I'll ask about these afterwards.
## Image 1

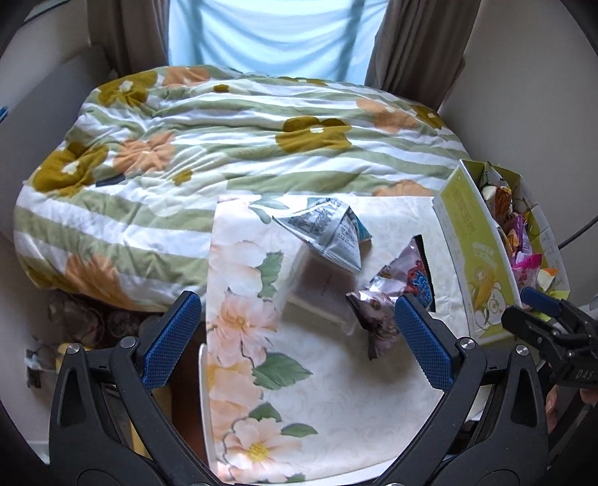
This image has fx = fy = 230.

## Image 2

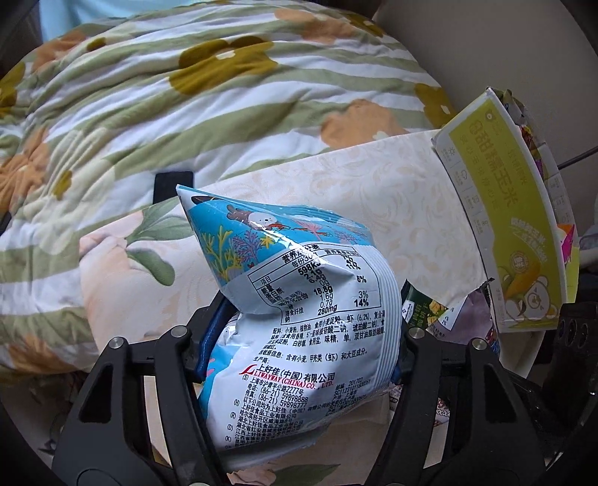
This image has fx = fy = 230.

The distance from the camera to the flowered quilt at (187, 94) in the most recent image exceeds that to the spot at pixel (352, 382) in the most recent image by 0.327m.
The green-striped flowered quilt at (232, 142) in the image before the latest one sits 0.712m from the camera.
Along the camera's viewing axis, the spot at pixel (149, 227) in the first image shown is 0.533m out.
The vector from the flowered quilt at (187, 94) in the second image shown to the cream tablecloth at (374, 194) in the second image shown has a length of 0.441m.
